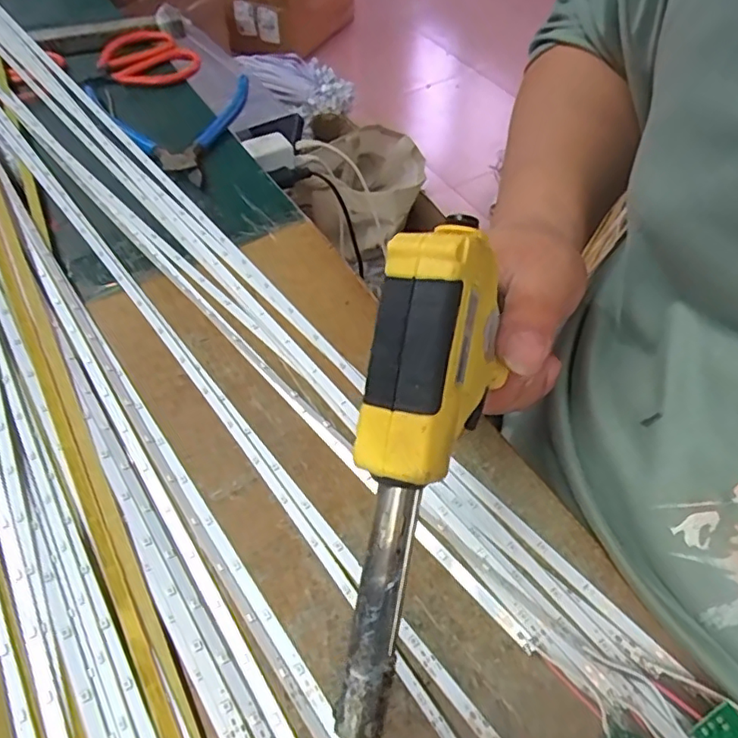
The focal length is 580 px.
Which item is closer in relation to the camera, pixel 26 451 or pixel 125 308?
pixel 26 451

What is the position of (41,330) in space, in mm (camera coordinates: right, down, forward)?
(-177, -21, 313)

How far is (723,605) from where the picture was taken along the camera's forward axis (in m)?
0.218

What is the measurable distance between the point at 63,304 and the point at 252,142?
28.0cm

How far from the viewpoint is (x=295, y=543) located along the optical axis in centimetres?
26.2

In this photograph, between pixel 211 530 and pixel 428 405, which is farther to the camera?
pixel 211 530

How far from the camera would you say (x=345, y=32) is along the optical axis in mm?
2005

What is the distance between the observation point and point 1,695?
0.207 metres

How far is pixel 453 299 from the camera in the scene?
18.4cm

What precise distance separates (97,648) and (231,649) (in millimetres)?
51

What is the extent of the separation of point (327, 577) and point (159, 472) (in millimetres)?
95

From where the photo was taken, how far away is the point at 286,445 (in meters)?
0.291

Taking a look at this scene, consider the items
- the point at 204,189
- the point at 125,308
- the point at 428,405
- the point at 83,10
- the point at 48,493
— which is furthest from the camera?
the point at 83,10

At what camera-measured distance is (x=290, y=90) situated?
1106 millimetres

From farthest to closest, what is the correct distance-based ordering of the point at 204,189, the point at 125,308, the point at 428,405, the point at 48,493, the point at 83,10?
the point at 83,10 → the point at 204,189 → the point at 125,308 → the point at 48,493 → the point at 428,405

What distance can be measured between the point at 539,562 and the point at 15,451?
244 millimetres

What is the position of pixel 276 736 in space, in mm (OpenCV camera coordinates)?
(-35, 137, 217)

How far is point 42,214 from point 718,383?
40.0 centimetres

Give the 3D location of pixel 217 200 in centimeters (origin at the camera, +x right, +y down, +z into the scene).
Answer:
(-10.5, -11.7, 40.0)

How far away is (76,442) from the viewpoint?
0.278 meters

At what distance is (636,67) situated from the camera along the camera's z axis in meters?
0.306

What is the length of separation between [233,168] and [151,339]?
16.2 centimetres

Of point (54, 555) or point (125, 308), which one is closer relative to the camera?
point (54, 555)
